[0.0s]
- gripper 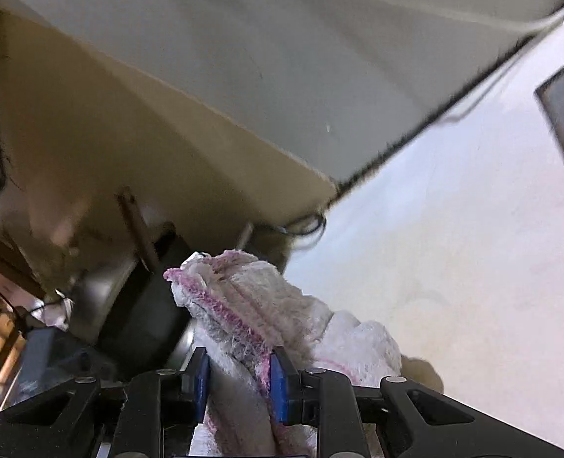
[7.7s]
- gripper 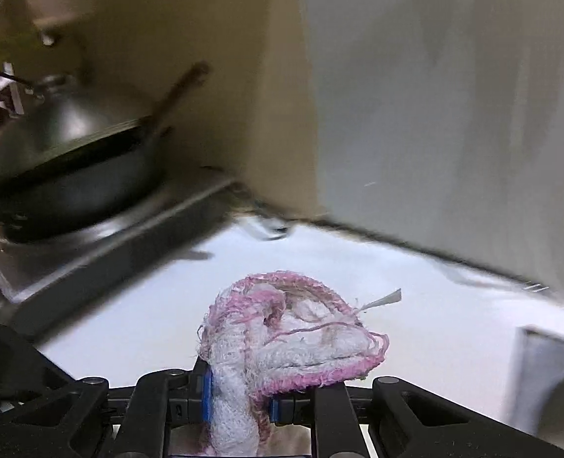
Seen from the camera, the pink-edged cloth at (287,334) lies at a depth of 0.11 metres.
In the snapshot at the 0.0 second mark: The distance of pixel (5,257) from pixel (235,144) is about 1.38 metres.
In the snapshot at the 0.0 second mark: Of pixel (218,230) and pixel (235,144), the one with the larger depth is pixel (218,230).
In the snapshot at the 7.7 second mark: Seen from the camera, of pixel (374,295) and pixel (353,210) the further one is pixel (353,210).
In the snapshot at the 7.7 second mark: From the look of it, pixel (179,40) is 0.53 metres from the camera.
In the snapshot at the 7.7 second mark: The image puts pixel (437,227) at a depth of 0.45 metres.
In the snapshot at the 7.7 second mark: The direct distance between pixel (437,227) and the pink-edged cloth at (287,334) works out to 0.39 metres.
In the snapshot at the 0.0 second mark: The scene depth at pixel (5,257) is 1.29 metres.
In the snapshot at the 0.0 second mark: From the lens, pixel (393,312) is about 0.27 metres away.
